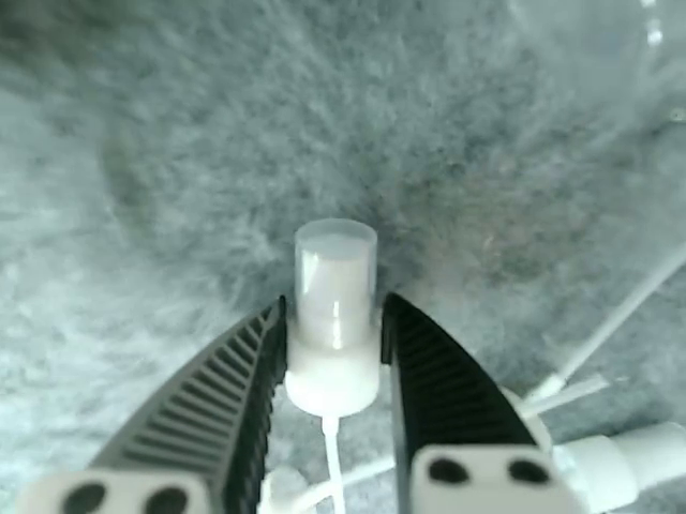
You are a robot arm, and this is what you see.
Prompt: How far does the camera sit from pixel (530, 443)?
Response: 3.1 in.

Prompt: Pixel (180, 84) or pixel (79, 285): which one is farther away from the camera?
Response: Pixel (79, 285).

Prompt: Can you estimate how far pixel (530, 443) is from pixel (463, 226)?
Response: 2.1 in.

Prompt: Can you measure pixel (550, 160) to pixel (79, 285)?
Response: 4.4 in.

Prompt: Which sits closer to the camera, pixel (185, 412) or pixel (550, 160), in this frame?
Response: Pixel (185, 412).

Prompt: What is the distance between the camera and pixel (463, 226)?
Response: 4.6 in.

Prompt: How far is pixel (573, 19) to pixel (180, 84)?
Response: 3.0 in.

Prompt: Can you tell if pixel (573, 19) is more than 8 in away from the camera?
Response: No.

